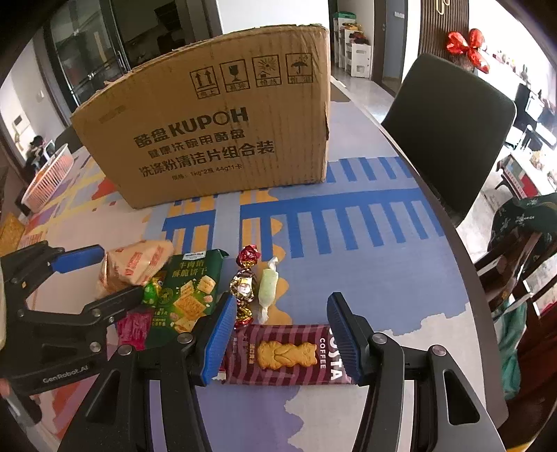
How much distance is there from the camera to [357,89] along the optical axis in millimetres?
2159

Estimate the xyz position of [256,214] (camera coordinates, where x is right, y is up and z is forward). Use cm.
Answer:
(-2.3, 2.3, 19.7)

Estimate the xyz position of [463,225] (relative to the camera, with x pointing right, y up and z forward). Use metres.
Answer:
(1.122, 0.084, 0.967)

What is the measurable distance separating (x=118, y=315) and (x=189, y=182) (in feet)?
0.461

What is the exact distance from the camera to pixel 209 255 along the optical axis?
0.160 meters

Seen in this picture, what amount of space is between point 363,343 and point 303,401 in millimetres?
81

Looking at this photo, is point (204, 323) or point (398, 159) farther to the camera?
point (398, 159)

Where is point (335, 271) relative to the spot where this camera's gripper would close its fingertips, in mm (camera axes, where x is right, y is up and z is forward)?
(40, 12, 31)

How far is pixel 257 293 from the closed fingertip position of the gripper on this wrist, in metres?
0.032

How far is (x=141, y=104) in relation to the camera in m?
0.112

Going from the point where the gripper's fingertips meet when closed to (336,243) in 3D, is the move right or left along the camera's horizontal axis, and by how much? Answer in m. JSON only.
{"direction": "right", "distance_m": 0.044}

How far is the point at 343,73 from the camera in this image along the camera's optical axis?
102.95 inches

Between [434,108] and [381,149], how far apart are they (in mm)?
418

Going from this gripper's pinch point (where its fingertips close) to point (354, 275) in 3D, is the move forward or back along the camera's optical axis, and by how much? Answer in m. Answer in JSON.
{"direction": "forward", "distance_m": 0.027}

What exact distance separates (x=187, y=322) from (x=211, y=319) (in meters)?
0.045

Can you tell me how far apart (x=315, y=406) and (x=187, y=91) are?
231mm

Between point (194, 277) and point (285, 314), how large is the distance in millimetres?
70

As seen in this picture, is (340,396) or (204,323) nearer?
(204,323)

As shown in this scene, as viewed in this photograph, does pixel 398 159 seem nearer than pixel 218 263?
No

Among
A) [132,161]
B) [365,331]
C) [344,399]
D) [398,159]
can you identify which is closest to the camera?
[365,331]

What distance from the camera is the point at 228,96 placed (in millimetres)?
122

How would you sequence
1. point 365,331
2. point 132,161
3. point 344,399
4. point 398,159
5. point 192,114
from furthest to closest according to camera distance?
point 398,159 > point 132,161 > point 192,114 > point 344,399 > point 365,331

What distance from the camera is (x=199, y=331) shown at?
0.079m

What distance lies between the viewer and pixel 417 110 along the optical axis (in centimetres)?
45.6

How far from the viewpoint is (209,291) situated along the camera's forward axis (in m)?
0.135

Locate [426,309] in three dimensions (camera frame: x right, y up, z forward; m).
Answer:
(0.113, -0.055, 0.133)

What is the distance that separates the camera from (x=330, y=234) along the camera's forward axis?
17.8 cm
